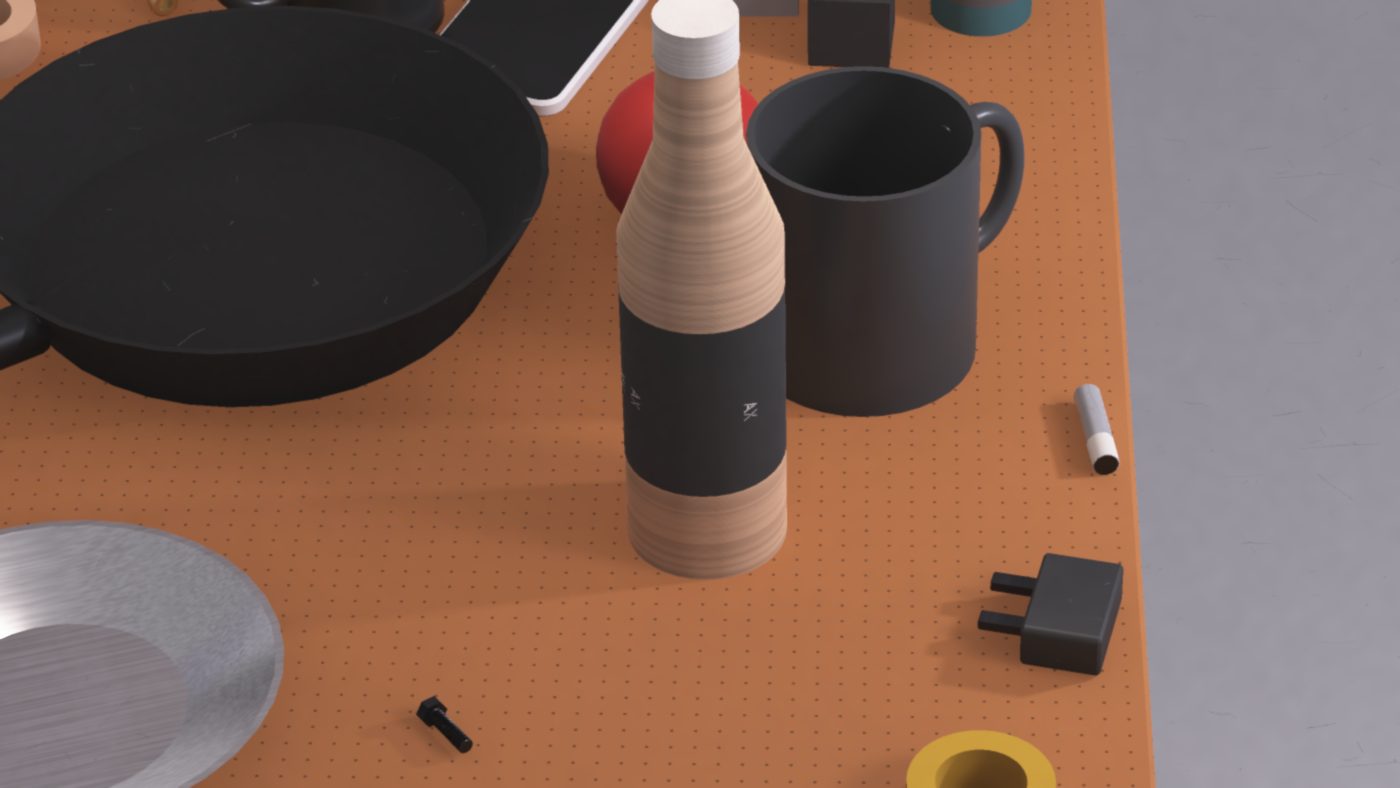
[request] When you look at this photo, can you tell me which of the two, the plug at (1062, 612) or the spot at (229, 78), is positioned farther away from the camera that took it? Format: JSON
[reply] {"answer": "spot at (229, 78)"}
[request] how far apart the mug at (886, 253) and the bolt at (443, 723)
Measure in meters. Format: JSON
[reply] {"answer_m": 0.25}
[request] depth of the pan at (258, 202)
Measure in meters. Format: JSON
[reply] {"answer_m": 1.82}
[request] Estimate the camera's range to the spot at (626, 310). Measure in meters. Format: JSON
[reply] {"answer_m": 1.58}
